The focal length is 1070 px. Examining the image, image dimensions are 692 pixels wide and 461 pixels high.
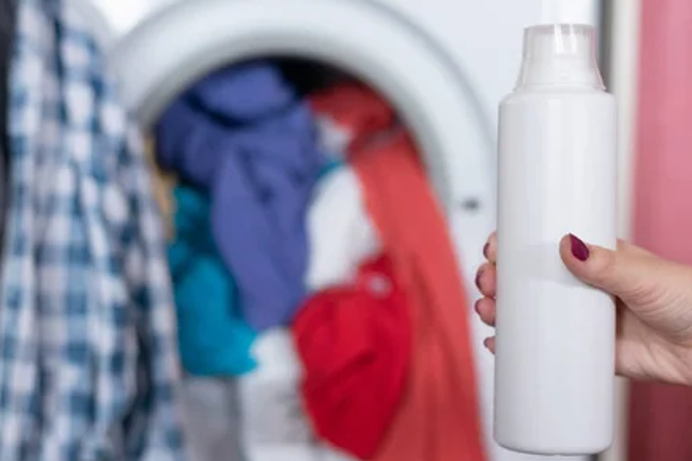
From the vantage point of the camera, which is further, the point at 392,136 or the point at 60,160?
the point at 392,136

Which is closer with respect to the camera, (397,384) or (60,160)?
(60,160)

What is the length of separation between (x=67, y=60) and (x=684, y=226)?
23.7 inches

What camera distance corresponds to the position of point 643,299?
2.21 ft

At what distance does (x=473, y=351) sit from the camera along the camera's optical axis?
1045mm

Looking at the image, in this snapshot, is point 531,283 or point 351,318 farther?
point 351,318

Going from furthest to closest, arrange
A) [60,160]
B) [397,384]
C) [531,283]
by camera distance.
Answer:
[397,384]
[60,160]
[531,283]

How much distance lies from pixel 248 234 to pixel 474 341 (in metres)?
0.25

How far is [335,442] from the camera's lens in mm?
1056

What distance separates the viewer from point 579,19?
1.04 metres

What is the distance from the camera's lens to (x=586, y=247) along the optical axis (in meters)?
0.60

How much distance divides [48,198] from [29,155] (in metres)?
0.05

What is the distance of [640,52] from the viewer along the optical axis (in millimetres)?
1062

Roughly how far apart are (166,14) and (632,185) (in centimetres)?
48

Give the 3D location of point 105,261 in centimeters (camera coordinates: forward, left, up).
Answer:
(89, 20, -3)

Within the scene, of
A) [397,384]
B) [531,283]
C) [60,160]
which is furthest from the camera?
[397,384]

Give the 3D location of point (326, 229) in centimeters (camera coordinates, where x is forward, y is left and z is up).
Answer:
(108, 2, 0)

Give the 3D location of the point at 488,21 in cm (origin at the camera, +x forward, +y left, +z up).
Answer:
(103, -14, 20)

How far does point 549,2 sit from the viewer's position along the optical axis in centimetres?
104

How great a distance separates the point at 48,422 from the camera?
2.95 ft

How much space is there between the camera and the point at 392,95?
105 cm

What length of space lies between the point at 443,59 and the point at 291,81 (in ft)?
0.96

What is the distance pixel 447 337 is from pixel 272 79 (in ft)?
1.06
